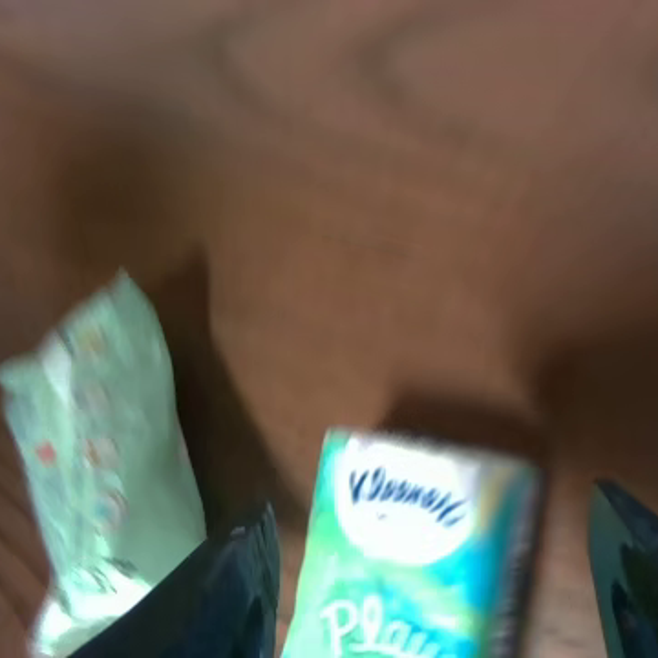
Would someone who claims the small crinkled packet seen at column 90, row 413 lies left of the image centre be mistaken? no
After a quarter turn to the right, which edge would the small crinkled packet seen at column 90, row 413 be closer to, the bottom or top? top
